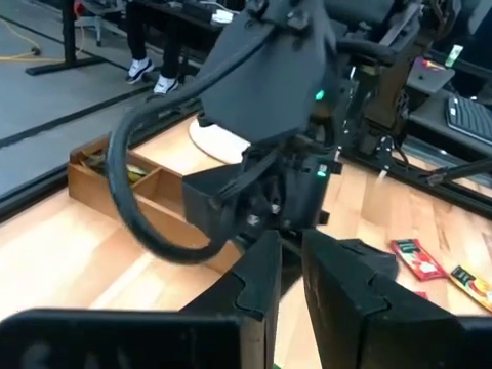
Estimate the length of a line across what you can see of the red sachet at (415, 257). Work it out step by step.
True size ≈ 7.3 cm
Edge pixels: (400, 240), (434, 278)
Size in the image = √((434 - 400)² + (278 - 240)²) = 51 px
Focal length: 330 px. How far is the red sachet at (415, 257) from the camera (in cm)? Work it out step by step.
Distance = focal length × true size / size in the image = 330 × 7.3 / 51 = 47.2 cm
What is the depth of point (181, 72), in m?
2.75
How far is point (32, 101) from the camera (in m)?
2.08
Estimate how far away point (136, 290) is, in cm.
33.9
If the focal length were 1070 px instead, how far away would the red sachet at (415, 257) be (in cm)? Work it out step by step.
Distance = focal length × true size / size in the image = 1070 × 7.3 / 51 = 153.2 cm
